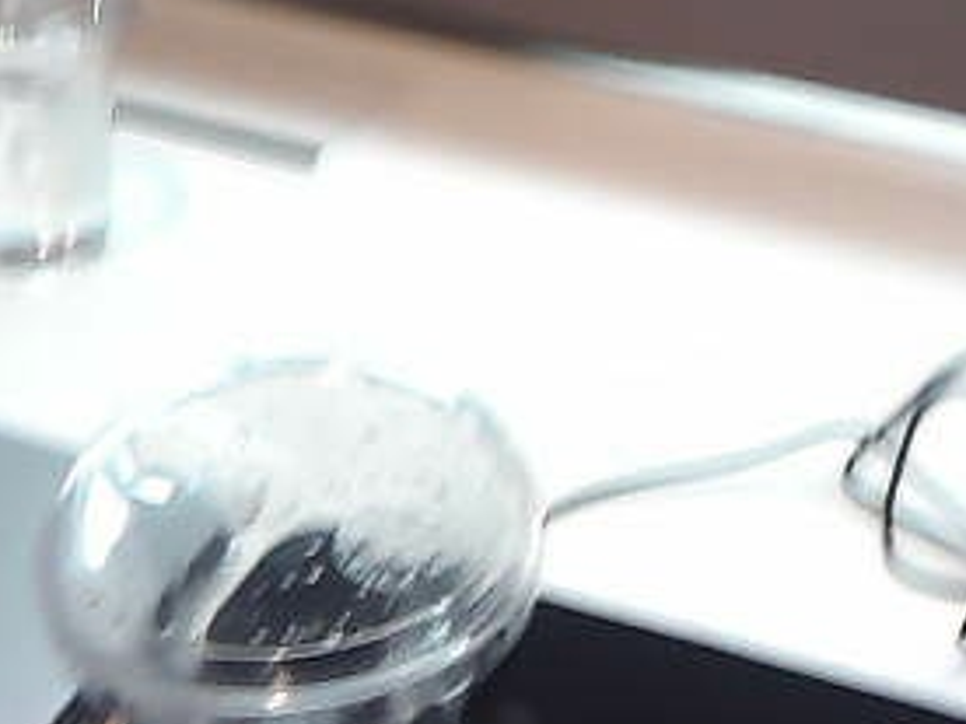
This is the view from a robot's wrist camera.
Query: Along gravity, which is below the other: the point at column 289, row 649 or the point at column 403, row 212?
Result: The point at column 403, row 212
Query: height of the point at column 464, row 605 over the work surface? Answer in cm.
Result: 14.9 cm
